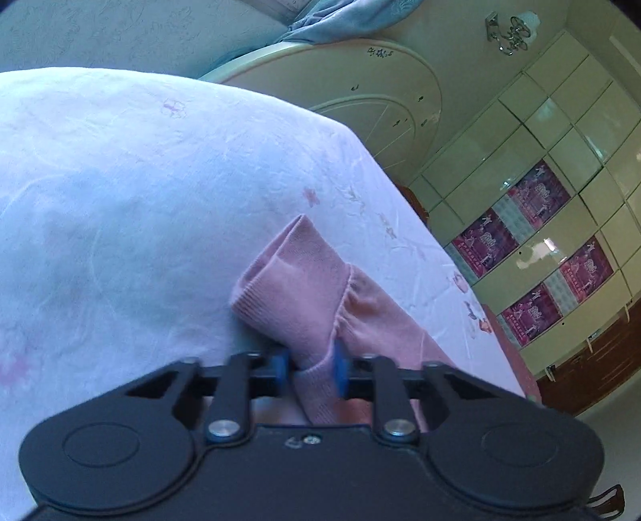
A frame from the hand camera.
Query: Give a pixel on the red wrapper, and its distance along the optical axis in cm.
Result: not found
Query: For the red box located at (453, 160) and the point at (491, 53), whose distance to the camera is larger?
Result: not in the image
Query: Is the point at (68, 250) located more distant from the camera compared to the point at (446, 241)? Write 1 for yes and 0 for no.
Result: 0
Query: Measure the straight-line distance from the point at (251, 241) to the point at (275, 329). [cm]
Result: 5.3
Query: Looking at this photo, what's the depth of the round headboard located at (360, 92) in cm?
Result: 81.2
